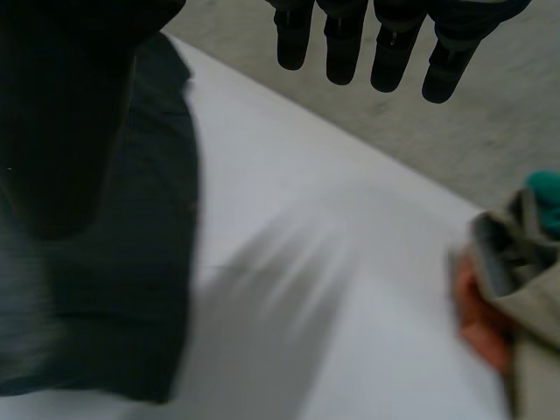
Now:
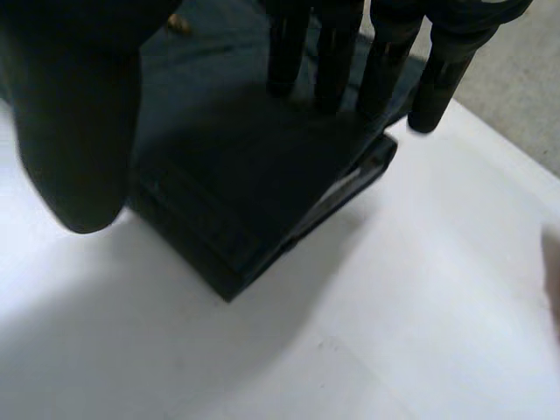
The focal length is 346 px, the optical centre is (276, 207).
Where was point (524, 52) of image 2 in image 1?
[414, 106]
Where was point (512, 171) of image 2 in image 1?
[421, 202]
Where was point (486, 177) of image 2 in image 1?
[399, 213]
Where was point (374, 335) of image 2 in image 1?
[315, 353]
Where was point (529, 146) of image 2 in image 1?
[436, 177]
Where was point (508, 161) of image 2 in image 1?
[419, 194]
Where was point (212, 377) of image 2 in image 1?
[209, 399]
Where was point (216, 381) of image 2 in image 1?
[212, 401]
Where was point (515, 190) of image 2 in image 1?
[424, 218]
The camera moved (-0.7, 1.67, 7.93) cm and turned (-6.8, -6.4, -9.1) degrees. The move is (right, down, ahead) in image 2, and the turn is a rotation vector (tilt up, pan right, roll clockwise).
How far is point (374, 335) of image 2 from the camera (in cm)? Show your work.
Same point in image 1: (315, 353)
Lens distortion: small
Without the rotation = (315, 353) rotated by (6.8, 6.4, 9.1) degrees = (332, 316)
Disparity in x = 332 - 374 = -42 px
Pixels from centre = 332 - 276 = 56 px
Depth = (focal length · move right - pixels from centre · move ahead) / disparity = (346 · (-0.7) - 56 · 7.93) / (-42) = (-242.2 - 444.08) / (-42) = -686.28 / (-42) = 16.3 cm
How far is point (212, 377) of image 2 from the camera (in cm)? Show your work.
Same point in image 1: (209, 399)
Lens distortion: small
Without the rotation = (209, 399) rotated by (6.8, 6.4, 9.1) degrees = (227, 337)
Disparity in y = 337 - 377 = -40 px
Pixels from centre = 337 - 207 = 130 px
Depth = (focal length · move down - pixels from centre · move ahead) / disparity = (346 · 1.67 - 130 · 7.93) / (-40) = (577.82 - 1030.9) / (-40) = -453.08 / (-40) = 11.3 cm
